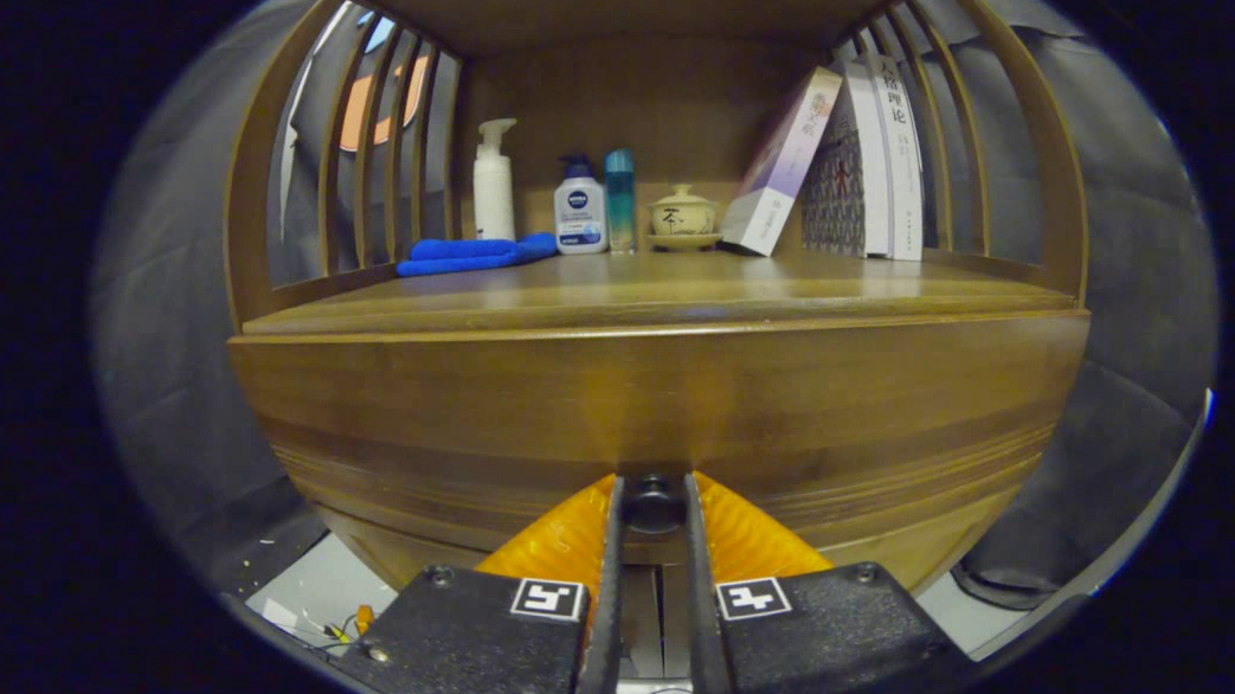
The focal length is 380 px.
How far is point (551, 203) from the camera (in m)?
0.456
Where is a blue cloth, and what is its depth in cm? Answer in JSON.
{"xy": [441, 256], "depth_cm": 32.6}
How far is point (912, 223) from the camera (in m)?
0.297
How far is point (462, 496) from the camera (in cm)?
14.6
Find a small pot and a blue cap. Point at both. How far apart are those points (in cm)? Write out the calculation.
Small pot: pixel (682, 212), depth ≈ 38.5 cm
Blue cap: pixel (578, 165), depth ≈ 41.5 cm
Gap in the image plane ≈ 15.0 cm
Depth gap = 41.5 − 38.5 = 3.0 cm
Total distance = √(gap in the image plane² + depth gap²) = √(15.0² + 3.0²) = 15.3 cm
